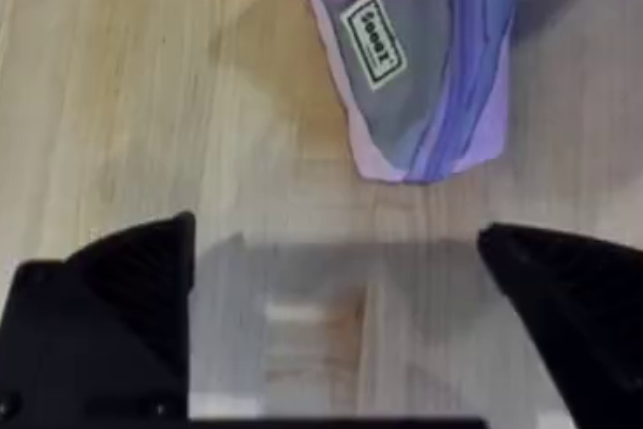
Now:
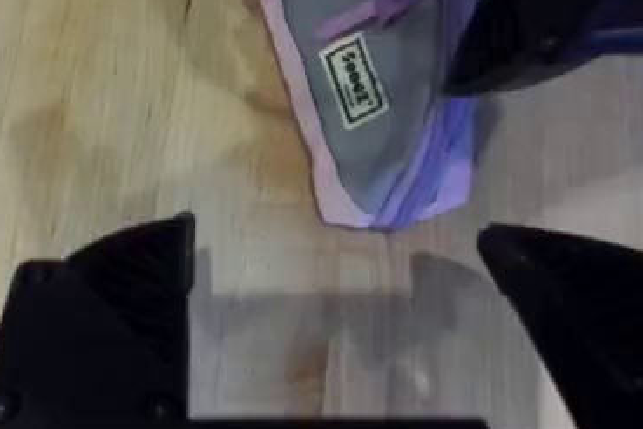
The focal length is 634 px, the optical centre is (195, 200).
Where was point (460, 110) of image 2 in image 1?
[476, 66]
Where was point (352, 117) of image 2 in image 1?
[376, 77]
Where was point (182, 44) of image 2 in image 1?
[225, 11]
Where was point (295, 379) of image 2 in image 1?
[336, 325]
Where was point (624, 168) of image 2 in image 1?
out of view
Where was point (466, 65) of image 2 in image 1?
moved
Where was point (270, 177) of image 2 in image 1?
[311, 135]
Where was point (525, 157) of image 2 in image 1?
[566, 106]
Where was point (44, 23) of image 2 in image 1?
out of view
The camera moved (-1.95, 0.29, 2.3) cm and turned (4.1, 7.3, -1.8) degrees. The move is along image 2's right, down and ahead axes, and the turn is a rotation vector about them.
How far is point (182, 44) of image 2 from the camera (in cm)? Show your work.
Match in image 1: (225, 11)
Lens distortion: small
Corrected for the turn = (225, 11) rotated by (-4.1, -7.3, 1.8) degrees = (149, 59)
Disparity in x = 149 − 182 = -33 px
Pixels from centre = 149 − 195 = -46 px
Depth = (focal length × move right − pixels from centre × move ahead) ÷ disparity = (634 × (-1.95) − (-46) × 2.3) ÷ (-33) = (-1236.3 − (-105.8)) ÷ (-33) = -1130.5 ÷ (-33) = 34.3 cm
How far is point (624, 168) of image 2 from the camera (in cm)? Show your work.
Match in image 1: out of view, so can't triangulate
Depth by eye ≈ 29.7 cm
